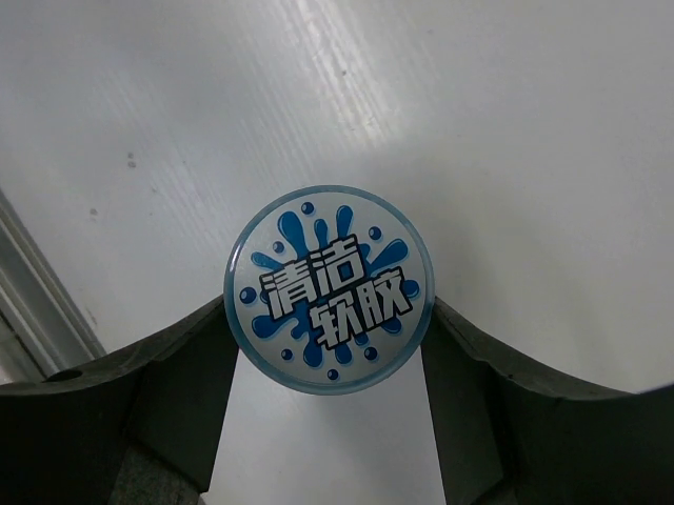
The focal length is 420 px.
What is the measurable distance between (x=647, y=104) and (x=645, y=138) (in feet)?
0.06

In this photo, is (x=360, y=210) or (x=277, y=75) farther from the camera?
(x=277, y=75)

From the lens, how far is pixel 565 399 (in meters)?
0.05

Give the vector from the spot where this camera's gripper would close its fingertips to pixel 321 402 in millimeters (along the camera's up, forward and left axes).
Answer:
(-77, 109, 10)

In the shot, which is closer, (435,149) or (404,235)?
(404,235)

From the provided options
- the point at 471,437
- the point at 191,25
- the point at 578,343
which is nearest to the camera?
the point at 471,437

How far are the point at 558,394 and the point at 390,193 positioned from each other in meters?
0.17

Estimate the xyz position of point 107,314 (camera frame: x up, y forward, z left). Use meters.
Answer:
(-0.041, 0.257, 0.150)

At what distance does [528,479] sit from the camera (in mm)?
64

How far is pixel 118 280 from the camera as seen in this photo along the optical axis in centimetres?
25.2

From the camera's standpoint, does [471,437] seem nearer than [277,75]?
Yes

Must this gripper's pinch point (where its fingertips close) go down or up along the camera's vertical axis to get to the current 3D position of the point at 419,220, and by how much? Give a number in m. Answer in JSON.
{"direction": "up", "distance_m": 0.035}

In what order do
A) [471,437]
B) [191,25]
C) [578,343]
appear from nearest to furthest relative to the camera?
1. [471,437]
2. [191,25]
3. [578,343]

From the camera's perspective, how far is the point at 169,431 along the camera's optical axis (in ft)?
0.29

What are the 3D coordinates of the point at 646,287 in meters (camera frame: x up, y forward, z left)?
(-0.021, 0.229, -0.168)

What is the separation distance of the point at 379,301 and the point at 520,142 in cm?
14.7

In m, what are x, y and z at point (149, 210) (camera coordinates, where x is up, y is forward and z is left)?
(0.023, 0.241, 0.116)

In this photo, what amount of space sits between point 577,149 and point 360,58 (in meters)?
0.12

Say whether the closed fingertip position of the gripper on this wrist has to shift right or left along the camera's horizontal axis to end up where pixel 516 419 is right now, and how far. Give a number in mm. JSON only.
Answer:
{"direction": "right", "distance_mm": 32}

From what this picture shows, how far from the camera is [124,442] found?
71mm

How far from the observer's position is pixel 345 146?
225 mm

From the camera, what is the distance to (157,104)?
0.748 ft

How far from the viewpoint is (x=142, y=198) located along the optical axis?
240mm

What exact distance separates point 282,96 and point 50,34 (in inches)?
5.24

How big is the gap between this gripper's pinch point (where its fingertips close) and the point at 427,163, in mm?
111

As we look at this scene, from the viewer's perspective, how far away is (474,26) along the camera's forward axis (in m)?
0.21

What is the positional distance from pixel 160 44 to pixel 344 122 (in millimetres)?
108
